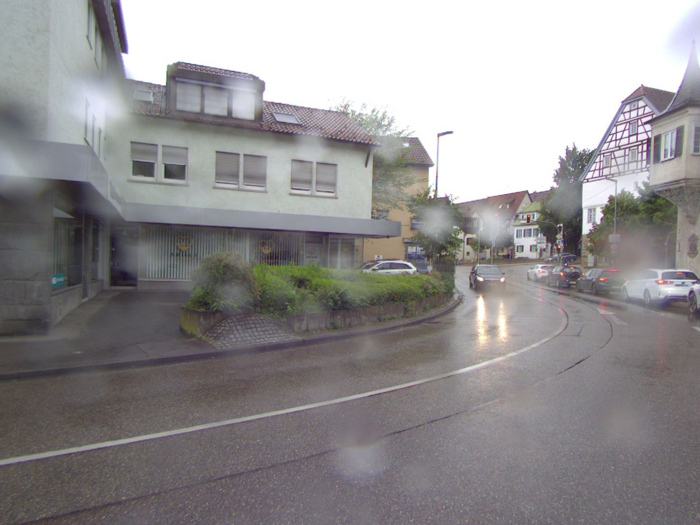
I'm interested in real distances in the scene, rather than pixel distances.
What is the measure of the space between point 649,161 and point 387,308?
69.0ft

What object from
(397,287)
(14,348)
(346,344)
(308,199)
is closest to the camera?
(14,348)

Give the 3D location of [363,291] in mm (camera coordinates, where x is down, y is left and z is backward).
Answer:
(772, -363, -12218)

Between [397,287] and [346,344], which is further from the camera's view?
[397,287]

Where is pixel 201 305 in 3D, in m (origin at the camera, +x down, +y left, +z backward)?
(0.88, 3.19, -9.37)

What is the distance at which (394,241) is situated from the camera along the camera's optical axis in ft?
113

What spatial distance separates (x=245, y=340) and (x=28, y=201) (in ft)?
16.1

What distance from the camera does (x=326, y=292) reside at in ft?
36.5

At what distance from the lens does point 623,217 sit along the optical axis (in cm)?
4251

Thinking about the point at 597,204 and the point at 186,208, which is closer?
the point at 186,208

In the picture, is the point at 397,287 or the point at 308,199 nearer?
the point at 397,287

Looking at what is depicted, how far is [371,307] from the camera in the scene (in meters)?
12.4

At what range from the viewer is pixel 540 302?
1775cm

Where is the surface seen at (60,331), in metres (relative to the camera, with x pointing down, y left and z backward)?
(1.32, 5.73, -8.53)

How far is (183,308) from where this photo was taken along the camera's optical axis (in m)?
9.53

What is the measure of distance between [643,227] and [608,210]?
30.0 feet

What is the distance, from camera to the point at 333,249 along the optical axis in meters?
24.1

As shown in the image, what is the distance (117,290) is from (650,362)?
1544 centimetres

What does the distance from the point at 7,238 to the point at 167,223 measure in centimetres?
995

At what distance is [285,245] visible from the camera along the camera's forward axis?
28.0 m

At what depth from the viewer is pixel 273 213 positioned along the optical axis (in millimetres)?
18464

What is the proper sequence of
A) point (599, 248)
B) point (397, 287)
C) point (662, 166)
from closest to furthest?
point (397, 287) → point (662, 166) → point (599, 248)

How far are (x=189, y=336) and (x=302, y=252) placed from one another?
36.5ft
